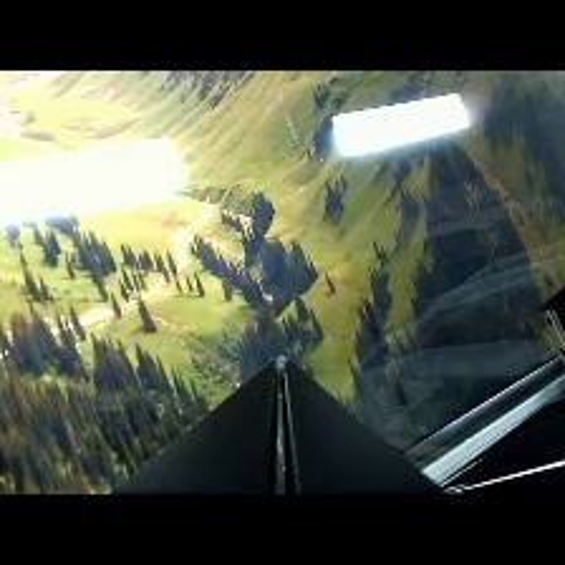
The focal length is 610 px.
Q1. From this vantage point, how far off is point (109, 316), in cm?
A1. 49.4 centimeters

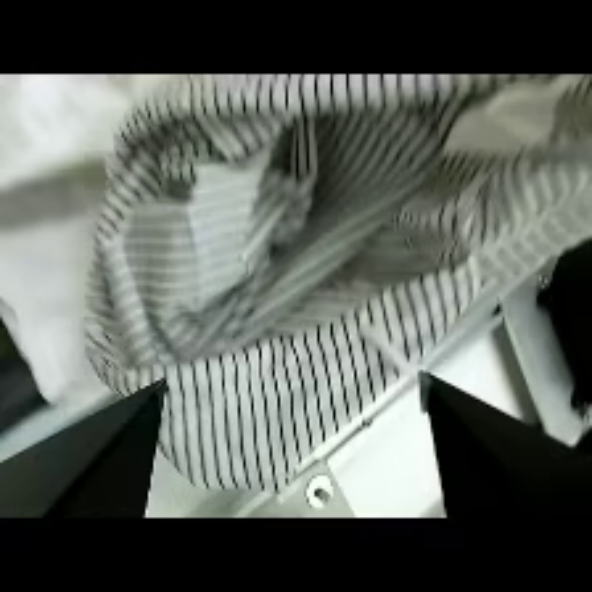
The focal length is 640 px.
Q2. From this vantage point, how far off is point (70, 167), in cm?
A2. 32.1 centimeters

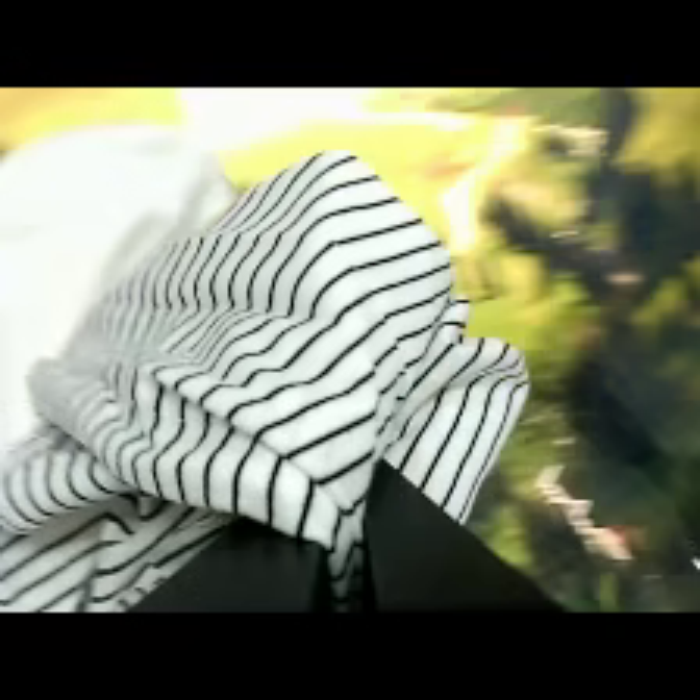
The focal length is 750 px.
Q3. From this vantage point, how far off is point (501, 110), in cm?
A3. 38.8 centimeters

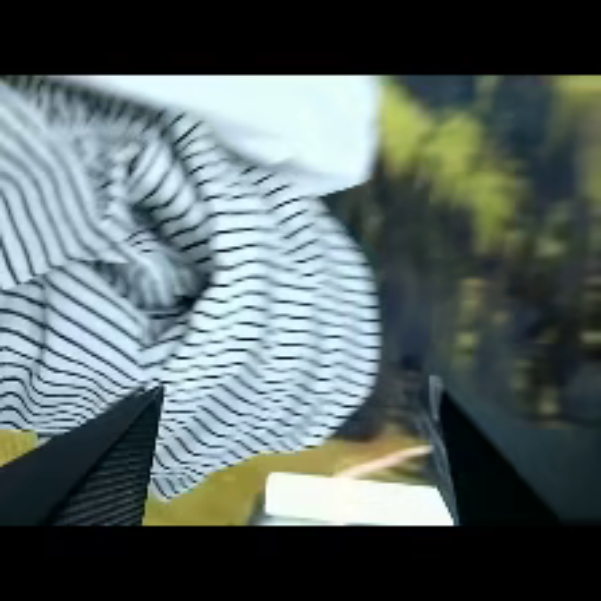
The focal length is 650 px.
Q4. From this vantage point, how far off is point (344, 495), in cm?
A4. 31.0 centimeters

